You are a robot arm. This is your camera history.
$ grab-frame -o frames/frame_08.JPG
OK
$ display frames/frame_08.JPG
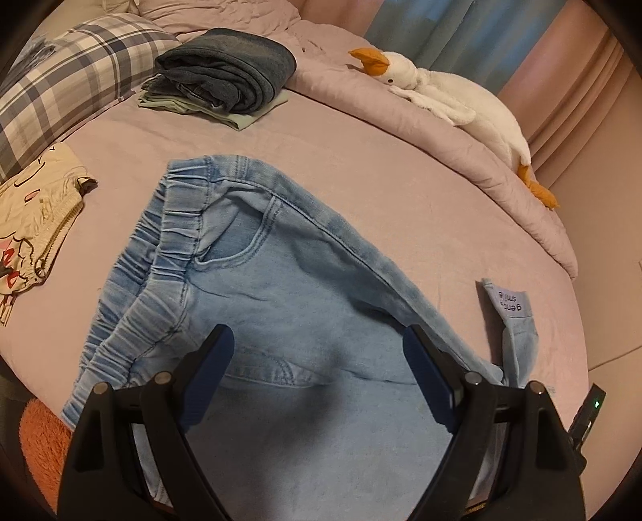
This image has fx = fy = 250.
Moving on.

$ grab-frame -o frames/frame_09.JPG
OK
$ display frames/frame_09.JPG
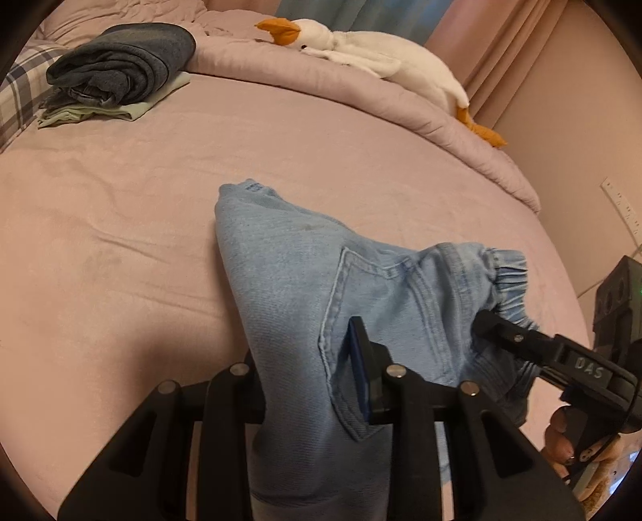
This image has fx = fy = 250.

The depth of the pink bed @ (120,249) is 128mm.
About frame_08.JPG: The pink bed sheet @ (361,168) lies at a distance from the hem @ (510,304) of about 340mm.
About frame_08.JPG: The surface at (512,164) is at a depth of 602mm.
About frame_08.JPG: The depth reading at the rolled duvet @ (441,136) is 469mm.
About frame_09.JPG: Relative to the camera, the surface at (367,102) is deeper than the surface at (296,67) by 67mm.
